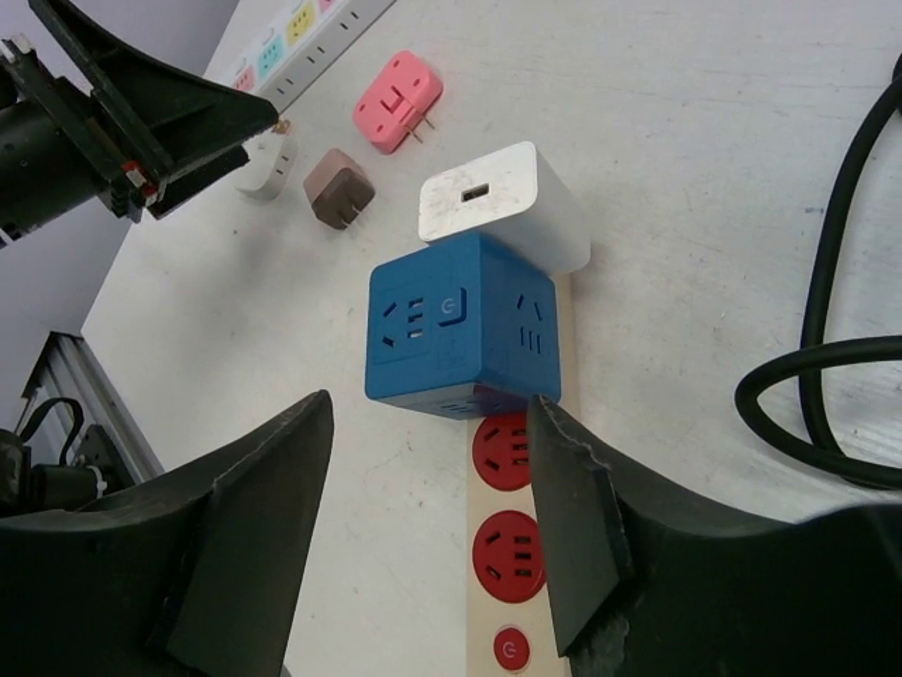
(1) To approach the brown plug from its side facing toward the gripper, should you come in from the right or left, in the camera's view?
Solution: right
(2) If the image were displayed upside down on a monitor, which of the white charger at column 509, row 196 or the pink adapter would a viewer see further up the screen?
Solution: the white charger
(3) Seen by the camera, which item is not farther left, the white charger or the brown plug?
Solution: the white charger
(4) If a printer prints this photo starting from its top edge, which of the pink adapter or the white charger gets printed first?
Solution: the pink adapter
